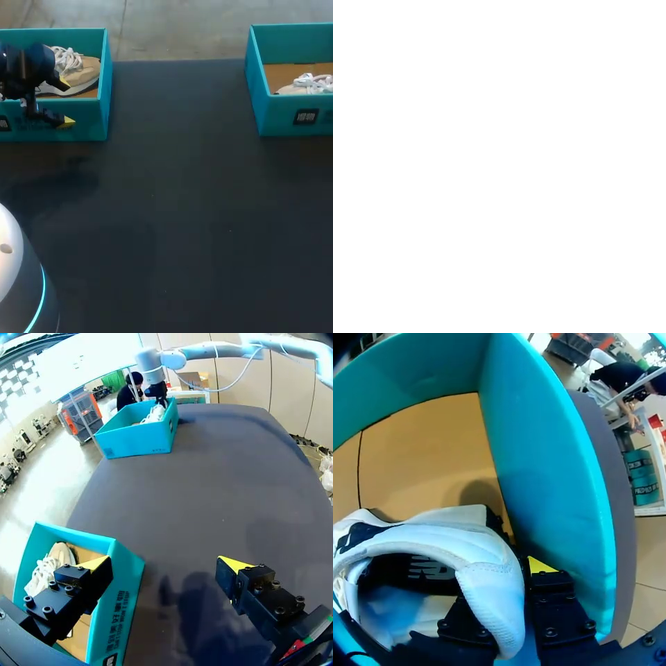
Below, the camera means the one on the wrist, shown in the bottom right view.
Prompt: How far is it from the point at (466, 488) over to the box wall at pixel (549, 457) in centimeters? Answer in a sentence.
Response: Between the point at (466, 488) and the box wall at pixel (549, 457), the distance is 11.9 centimetres.

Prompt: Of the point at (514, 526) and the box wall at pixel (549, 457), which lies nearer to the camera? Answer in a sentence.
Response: Looking at the point at (514, 526) and the box wall at pixel (549, 457), what sits nearer the lens is the box wall at pixel (549, 457).

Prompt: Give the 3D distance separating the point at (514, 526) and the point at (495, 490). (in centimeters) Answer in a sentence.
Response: The vector from the point at (514, 526) to the point at (495, 490) has a length of 4.8 centimetres.

